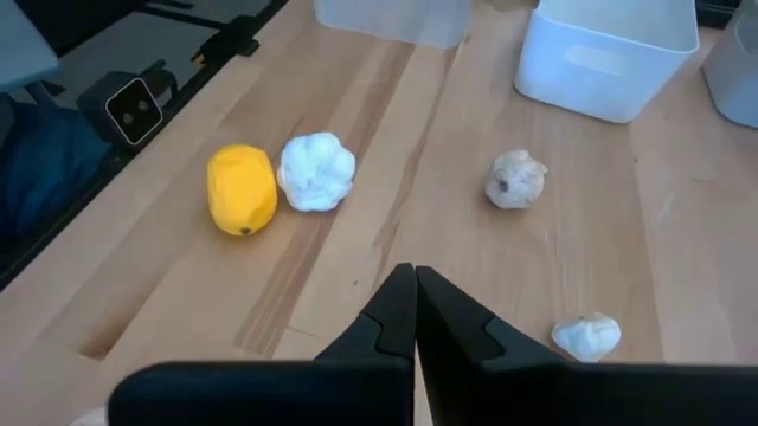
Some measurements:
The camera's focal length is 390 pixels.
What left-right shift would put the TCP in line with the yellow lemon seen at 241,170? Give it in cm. 11 centimeters to the left
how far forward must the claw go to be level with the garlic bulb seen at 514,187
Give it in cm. 17 centimeters
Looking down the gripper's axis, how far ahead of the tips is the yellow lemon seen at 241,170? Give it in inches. 6 inches
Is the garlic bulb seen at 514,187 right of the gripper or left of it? right
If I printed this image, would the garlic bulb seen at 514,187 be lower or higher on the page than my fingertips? higher
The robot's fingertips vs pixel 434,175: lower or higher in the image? lower
